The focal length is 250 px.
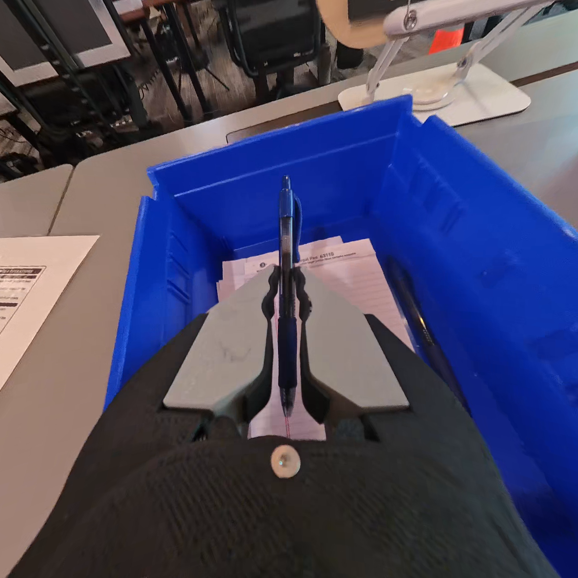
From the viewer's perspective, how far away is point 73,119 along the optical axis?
1.521 meters

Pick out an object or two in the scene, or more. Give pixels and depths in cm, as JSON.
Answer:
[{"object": "pen", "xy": [286, 238], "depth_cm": 14.7}, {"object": "blue bin", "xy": [280, 149], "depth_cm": 20.1}, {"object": "grey table", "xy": [90, 187], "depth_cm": 39.1}, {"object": "white printed sheet", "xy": [42, 282], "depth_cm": 29.4}, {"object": "white notepad", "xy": [337, 257], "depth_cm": 24.0}]

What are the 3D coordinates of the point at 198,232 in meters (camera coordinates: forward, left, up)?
(0.237, 0.087, 0.054)

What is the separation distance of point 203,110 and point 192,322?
8.666ft

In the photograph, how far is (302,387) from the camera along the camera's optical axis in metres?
0.078

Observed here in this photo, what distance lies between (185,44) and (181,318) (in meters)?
2.513

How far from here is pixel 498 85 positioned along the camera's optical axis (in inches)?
13.88

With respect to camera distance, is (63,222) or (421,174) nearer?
(421,174)

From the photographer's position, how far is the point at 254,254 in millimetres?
264

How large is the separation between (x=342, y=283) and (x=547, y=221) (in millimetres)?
132

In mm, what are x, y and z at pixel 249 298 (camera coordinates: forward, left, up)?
(104, 16, -4)

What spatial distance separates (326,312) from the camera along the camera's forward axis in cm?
9.6

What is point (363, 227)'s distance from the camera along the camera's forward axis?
26.1 cm

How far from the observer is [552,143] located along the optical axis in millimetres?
283

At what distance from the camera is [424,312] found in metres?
0.204

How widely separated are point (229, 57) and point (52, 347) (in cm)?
370.3

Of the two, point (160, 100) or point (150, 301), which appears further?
point (160, 100)

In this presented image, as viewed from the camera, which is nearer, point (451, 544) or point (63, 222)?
point (451, 544)
